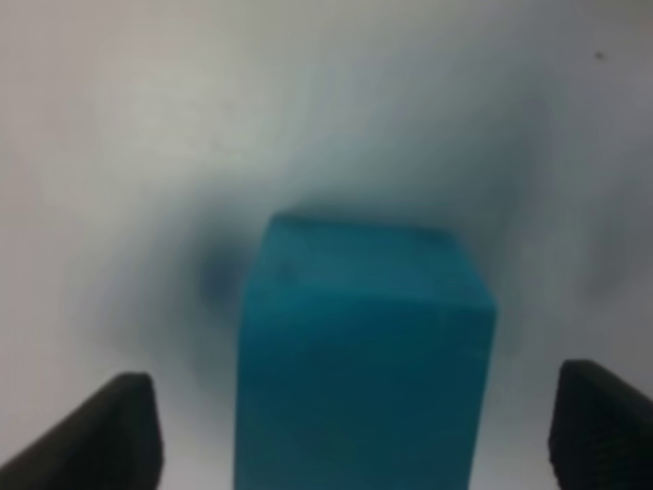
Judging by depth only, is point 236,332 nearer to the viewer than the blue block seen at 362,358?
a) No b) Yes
a) No

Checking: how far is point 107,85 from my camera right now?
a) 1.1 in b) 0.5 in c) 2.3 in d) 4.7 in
d) 4.7 in

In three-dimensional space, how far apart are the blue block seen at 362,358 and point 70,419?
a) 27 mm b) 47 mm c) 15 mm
b) 47 mm

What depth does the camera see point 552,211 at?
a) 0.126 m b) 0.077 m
a) 0.126 m

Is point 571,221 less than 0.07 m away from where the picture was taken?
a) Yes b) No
b) No

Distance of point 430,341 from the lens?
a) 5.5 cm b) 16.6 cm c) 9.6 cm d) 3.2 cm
c) 9.6 cm

